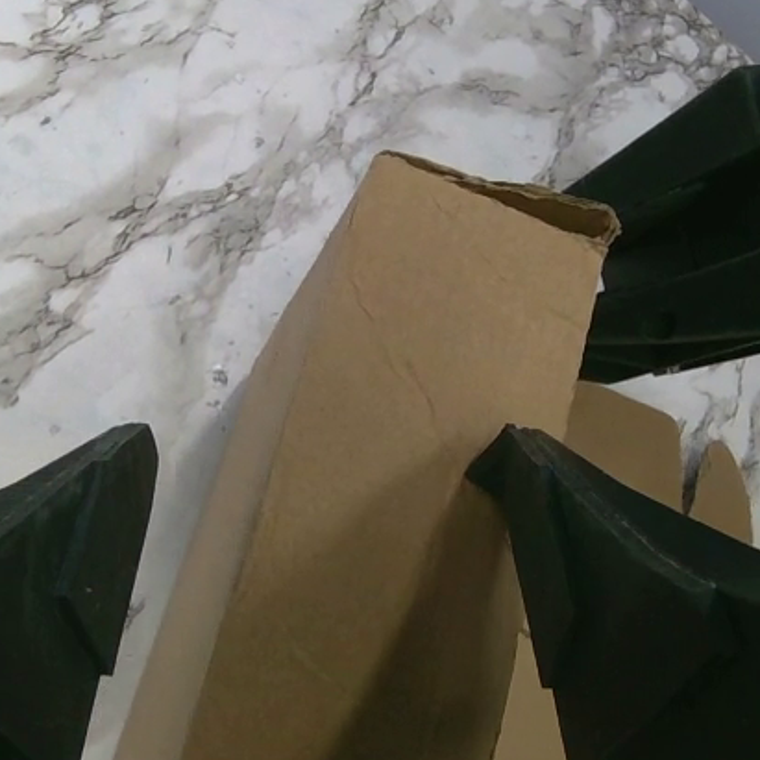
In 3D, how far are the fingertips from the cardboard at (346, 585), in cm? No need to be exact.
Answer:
3 centimeters.
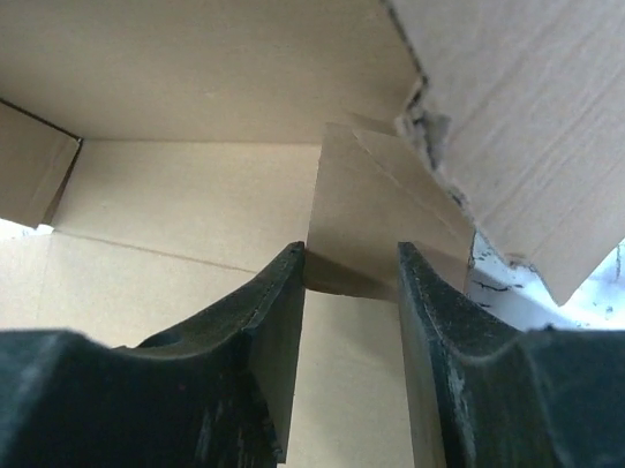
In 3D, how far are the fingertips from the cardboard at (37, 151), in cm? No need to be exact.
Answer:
23 centimeters.
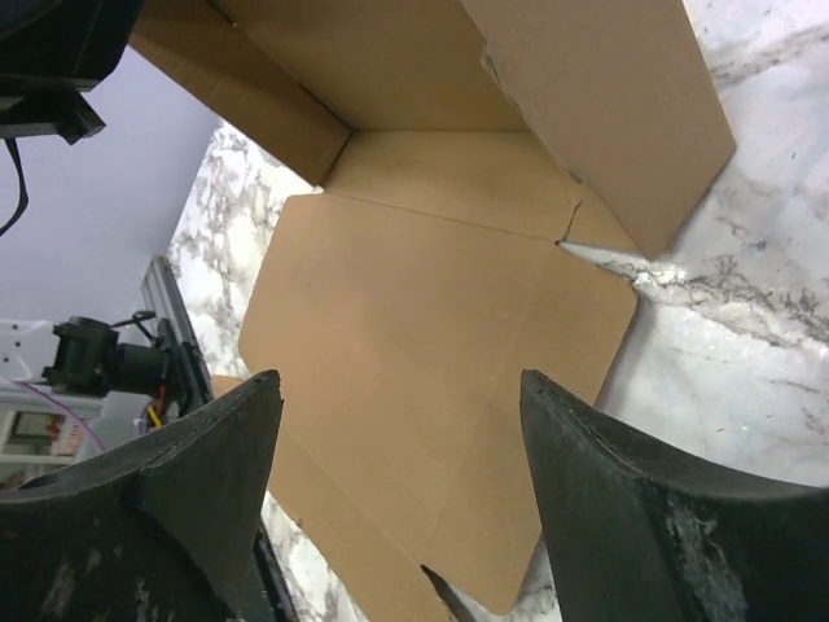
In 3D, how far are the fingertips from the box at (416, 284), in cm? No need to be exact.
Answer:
19 centimeters.
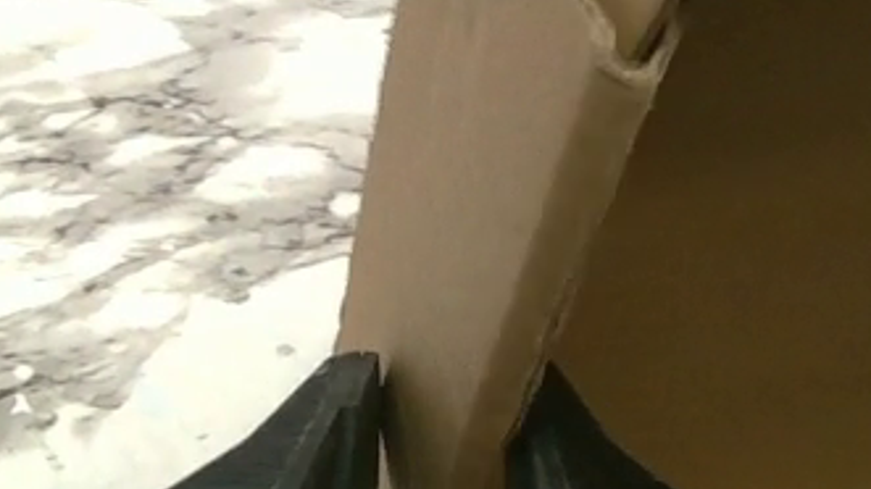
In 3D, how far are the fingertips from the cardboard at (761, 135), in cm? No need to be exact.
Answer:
7 centimeters.
